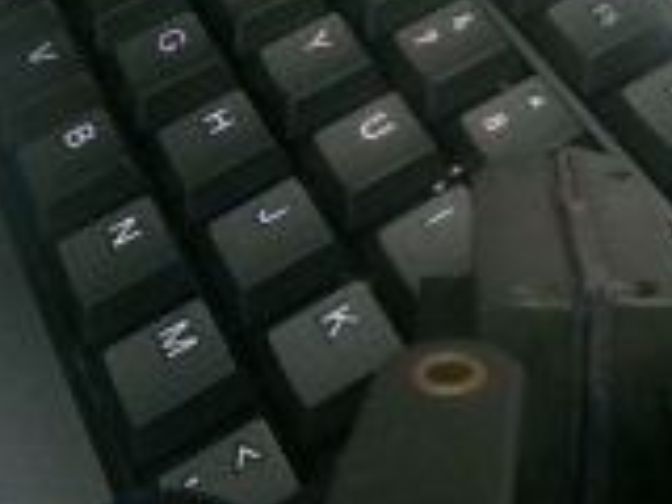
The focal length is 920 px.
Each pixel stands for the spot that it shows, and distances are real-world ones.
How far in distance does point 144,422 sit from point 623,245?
6.6 centimetres

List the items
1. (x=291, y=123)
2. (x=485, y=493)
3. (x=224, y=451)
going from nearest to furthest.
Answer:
(x=485, y=493) → (x=224, y=451) → (x=291, y=123)

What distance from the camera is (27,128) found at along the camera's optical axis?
0.14 m

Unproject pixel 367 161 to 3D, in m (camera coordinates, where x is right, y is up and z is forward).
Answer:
(0.005, 0.013, 0.129)

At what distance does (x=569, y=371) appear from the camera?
0.08 m

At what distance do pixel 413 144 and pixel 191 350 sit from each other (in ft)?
0.13

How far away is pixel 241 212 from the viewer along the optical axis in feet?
0.42

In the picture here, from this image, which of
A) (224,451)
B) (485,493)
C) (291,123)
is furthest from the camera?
(291,123)

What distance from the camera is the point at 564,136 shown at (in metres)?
0.12

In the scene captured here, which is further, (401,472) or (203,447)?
(203,447)

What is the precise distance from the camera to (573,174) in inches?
3.65

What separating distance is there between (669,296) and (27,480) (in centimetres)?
8.3

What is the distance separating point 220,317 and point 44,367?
0.02 metres

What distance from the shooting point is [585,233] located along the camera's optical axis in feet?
0.27

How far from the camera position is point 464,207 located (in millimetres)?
123

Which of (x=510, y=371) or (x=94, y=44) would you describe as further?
(x=94, y=44)

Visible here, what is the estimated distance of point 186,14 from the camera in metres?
0.15

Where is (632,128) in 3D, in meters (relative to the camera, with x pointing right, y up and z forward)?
(0.042, 0.018, 0.126)

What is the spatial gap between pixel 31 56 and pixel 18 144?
1.7 centimetres

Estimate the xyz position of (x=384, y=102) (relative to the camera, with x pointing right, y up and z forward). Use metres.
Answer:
(0.007, 0.022, 0.133)

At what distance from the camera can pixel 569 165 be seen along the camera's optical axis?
9.4 cm

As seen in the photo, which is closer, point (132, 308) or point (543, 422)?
point (543, 422)

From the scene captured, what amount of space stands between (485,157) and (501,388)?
0.06 m
